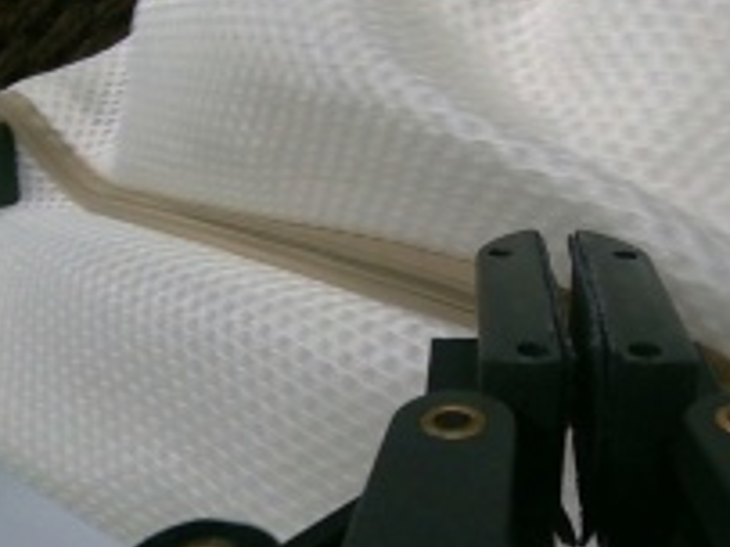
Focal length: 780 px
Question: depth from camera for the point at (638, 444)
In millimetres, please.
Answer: 72 mm

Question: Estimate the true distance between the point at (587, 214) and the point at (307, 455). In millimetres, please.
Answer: 57 mm

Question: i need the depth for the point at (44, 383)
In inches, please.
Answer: 7.3 in

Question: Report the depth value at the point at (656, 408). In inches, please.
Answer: 2.8 in

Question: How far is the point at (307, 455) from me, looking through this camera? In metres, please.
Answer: 0.125 m

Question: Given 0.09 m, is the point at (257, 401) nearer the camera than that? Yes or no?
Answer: no

